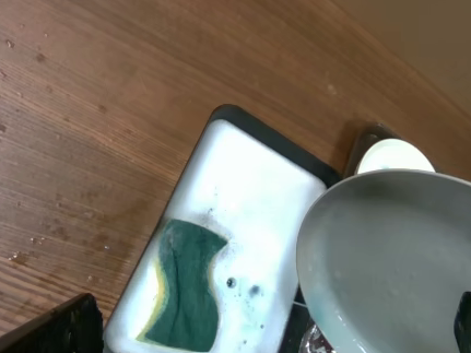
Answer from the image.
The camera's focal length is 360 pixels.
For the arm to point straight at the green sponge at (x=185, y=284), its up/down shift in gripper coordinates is 16.7 cm down.
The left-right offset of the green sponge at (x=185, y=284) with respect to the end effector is 9.2 cm to the left.
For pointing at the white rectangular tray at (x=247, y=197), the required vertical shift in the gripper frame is down.
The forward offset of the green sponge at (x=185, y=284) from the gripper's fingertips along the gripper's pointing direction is 19.9 cm.
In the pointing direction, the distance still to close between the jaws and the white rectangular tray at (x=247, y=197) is 28.7 cm.
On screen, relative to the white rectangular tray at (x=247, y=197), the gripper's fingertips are lower.
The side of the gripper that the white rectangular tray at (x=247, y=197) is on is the left.
